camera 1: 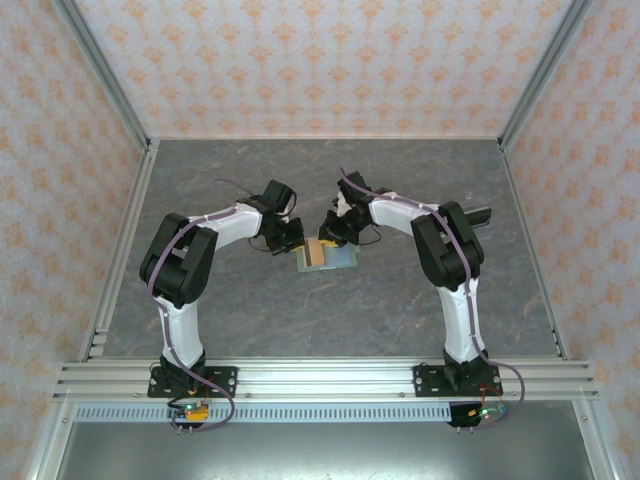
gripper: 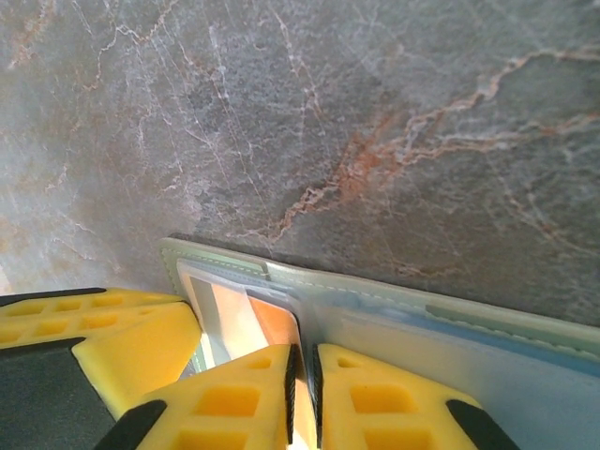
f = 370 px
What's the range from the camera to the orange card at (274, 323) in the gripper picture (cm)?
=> I'd say 9.7 cm.
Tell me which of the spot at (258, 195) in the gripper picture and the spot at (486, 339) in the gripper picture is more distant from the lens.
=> The spot at (258, 195) in the gripper picture sits farther back.
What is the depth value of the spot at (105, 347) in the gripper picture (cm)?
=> Roughly 9.8 cm.
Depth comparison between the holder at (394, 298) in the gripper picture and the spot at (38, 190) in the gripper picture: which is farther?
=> My answer is the spot at (38, 190) in the gripper picture.
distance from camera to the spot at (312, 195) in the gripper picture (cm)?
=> The spot at (312, 195) in the gripper picture sits about 8.0 cm away.
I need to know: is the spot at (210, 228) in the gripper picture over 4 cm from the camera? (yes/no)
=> Yes.
